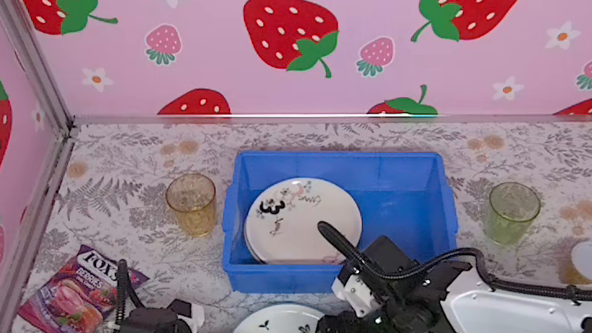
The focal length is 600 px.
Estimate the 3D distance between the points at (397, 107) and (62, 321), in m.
0.758
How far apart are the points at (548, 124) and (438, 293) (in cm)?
72.0
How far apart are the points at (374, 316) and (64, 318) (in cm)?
49.8
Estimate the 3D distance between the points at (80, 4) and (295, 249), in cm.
58.1
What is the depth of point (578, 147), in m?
1.197
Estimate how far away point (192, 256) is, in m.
1.037
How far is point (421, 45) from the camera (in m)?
1.143
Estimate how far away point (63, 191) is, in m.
1.127
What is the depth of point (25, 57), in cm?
111.7
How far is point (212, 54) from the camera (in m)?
1.166
